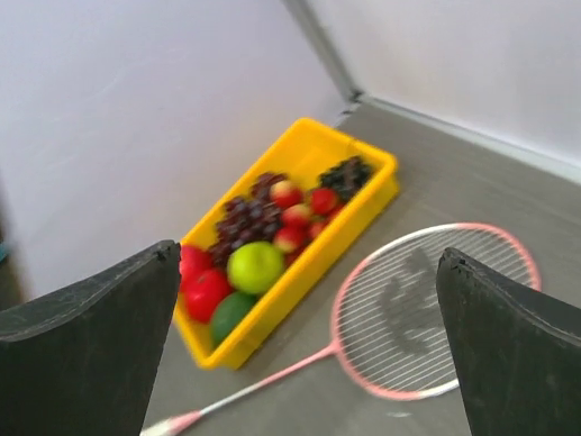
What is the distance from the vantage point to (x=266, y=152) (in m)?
0.750

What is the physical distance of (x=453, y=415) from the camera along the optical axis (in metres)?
0.428

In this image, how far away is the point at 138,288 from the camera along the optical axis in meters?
0.118

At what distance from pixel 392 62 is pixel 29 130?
53.7cm

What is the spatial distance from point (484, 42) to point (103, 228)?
632 mm

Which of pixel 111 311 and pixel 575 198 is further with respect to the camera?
pixel 575 198

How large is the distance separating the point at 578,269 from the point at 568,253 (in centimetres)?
2.1

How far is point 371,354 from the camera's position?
50.7 centimetres

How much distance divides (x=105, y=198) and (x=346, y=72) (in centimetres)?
47.8

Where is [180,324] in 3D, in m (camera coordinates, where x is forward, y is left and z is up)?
(0.634, 0.154, -0.149)

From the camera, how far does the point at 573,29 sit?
1.205 feet

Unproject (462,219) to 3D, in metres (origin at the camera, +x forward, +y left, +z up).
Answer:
(0.544, -0.217, -0.002)

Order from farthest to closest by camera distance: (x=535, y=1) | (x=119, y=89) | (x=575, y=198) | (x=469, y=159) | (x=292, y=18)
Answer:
(x=292, y=18)
(x=119, y=89)
(x=469, y=159)
(x=575, y=198)
(x=535, y=1)

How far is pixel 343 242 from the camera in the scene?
60.3 centimetres

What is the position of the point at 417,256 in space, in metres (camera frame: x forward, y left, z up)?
(0.545, -0.159, -0.049)

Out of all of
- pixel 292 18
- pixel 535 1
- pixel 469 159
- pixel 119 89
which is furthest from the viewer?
pixel 292 18

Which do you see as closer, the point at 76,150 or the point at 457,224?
the point at 457,224

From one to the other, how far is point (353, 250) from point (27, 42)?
0.516 meters

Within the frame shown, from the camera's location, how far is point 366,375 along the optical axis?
496mm

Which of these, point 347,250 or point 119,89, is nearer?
point 347,250

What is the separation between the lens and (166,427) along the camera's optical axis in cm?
59.4

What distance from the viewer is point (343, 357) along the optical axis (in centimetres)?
52.4

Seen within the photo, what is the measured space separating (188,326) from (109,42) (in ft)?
1.371
